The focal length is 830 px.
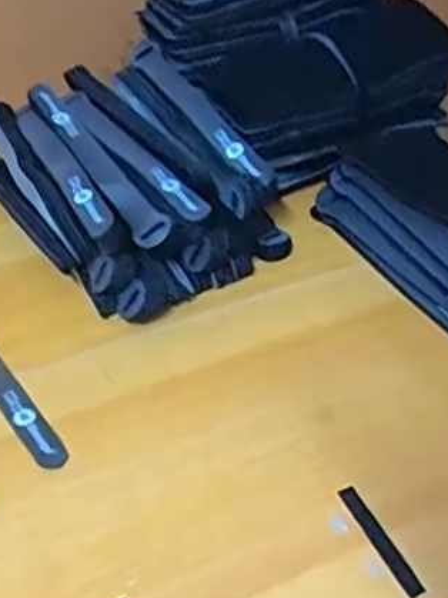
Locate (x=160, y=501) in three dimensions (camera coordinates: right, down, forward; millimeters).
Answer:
(-36, 114, 463)

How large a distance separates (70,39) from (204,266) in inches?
11.00

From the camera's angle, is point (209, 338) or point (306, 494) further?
point (209, 338)

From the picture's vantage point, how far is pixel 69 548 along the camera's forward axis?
1.439 ft

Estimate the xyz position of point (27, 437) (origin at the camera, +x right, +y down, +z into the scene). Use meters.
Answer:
(-0.117, 0.083, 0.491)

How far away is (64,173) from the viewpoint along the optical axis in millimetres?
596

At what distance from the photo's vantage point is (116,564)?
0.432m

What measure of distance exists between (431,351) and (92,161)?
276 millimetres

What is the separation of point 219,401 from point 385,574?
0.146 metres

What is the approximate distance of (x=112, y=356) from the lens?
0.545m

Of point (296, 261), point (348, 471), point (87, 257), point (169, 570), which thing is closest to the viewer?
point (169, 570)

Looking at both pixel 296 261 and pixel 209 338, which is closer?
pixel 209 338

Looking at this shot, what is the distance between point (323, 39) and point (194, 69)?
0.358 feet

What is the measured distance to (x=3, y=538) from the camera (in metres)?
0.442

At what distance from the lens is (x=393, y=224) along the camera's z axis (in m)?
0.596

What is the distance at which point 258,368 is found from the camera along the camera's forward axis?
53.9cm

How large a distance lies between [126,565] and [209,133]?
0.335 meters

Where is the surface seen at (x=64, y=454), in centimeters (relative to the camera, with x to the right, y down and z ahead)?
(-9.4, 9.2, 48.3)

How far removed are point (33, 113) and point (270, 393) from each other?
0.992 feet

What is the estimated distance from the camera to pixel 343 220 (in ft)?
2.085

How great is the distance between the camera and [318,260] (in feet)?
2.086

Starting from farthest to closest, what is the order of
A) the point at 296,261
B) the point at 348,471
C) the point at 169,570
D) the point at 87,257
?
the point at 296,261, the point at 87,257, the point at 348,471, the point at 169,570
